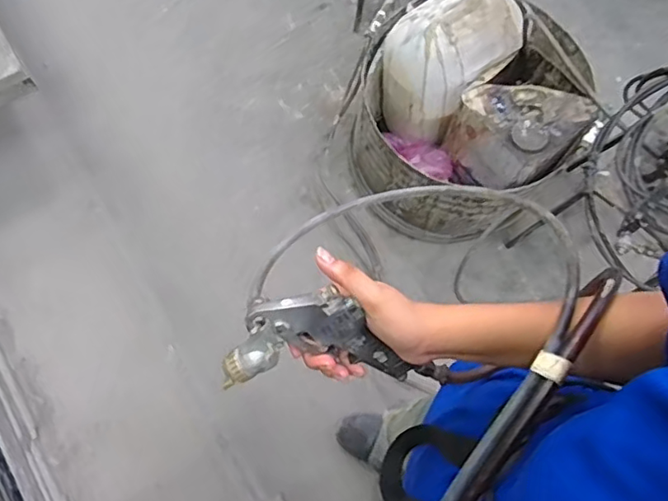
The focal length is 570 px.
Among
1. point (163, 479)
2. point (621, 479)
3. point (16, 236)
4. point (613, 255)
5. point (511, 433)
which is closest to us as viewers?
point (621, 479)

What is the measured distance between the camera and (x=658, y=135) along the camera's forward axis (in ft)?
3.76

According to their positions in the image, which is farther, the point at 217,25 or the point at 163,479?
the point at 217,25

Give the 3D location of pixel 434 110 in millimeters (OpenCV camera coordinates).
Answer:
(236, -331, 1339)

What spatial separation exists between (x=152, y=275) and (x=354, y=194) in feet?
1.88

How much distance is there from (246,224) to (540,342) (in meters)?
1.18

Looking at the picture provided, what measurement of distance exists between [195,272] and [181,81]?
1.889 feet

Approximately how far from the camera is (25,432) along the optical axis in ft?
4.41

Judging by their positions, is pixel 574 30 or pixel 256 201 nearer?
pixel 256 201

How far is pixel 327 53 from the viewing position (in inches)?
67.39

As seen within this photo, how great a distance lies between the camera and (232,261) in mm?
1512

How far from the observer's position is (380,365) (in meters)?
0.51

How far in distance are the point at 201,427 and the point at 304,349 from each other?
102.9cm

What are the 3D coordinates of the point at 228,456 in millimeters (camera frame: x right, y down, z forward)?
(-256, 500, 1375)

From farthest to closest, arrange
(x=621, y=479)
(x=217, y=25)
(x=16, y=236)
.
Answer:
(x=217, y=25)
(x=16, y=236)
(x=621, y=479)

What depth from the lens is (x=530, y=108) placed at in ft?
4.12

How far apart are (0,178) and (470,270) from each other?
4.288 feet

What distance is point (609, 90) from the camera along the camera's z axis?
1.75m

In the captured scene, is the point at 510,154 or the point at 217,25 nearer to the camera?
the point at 510,154

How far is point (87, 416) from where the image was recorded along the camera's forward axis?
4.599 feet

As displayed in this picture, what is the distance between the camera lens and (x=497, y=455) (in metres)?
0.41

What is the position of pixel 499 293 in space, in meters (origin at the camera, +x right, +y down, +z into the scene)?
(0.441, 0.115, 1.515)

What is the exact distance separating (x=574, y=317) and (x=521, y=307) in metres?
0.04
